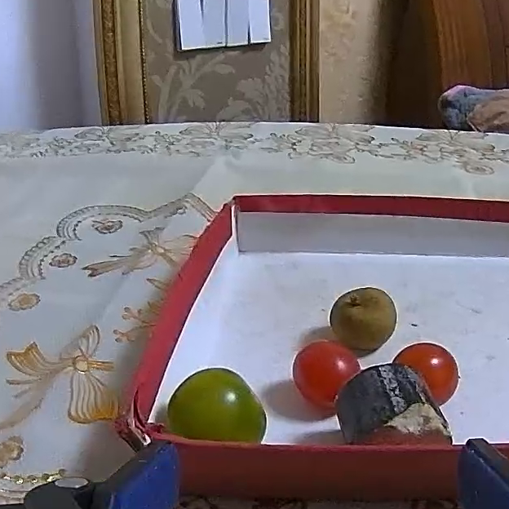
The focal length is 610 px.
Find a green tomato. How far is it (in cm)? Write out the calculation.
Location: (216, 406)
Endpoints: (168, 401), (263, 407)
Span in the image = sqrt((263 - 168)^2 + (407 - 401)^2) = 95 px
Physical span: about 3.2 cm
Distance = focal length * physical span / span in the image = 610 * 3.2 / 95 = 20.5 cm
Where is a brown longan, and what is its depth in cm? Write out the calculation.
Location: (363, 318)
Endpoints: (341, 296), (386, 341)
Span in the image = sqrt((386 - 341)^2 + (341 - 296)^2) = 64 px
Physical span: about 2.8 cm
Distance = focal length * physical span / span in the image = 610 * 2.8 / 64 = 26.7 cm
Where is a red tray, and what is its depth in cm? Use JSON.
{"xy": [179, 316], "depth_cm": 25.3}
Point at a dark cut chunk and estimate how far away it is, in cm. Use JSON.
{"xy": [391, 406], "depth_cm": 19.1}
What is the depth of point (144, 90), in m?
0.883
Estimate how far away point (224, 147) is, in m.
0.561
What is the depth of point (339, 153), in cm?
54.0
